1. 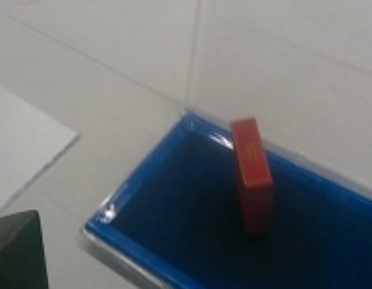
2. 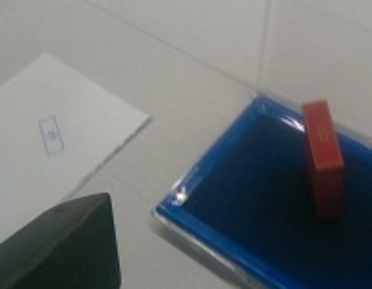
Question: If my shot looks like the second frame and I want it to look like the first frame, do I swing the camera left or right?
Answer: right

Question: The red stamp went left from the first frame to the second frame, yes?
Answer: no

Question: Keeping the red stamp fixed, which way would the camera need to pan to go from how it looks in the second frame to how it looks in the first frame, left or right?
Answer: right

